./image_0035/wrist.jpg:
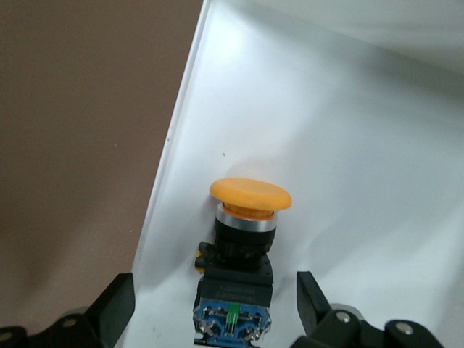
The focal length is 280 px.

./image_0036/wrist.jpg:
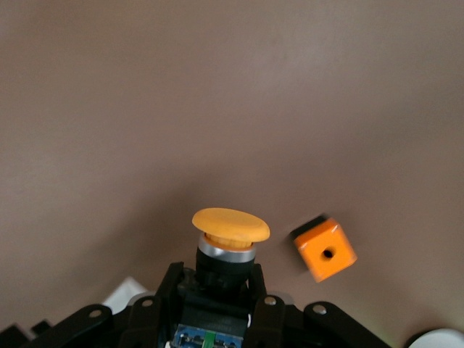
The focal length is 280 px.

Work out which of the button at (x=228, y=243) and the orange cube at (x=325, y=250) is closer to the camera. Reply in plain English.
Closer: the button

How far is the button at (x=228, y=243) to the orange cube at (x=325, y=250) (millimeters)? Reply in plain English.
It's about 399 mm.

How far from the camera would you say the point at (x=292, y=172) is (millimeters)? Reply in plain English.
Somewhere near 505 mm.

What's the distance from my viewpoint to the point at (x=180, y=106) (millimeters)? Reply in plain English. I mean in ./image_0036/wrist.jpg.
About 473 mm.

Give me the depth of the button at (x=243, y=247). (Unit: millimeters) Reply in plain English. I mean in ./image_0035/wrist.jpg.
I'd estimate 126 mm.

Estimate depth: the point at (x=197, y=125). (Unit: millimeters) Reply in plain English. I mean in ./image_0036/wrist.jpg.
The depth is 481 mm.

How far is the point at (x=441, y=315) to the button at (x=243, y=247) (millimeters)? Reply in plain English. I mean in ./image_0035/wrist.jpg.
My estimate is 139 mm.

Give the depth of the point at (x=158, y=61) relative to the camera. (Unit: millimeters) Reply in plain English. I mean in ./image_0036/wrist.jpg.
Looks like 457 mm.

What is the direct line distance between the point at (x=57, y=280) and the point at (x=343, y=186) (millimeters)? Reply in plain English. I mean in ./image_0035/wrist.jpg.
Around 399 mm, point to point.

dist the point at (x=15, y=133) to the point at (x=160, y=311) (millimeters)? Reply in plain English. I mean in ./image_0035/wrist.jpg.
They're about 326 mm apart.

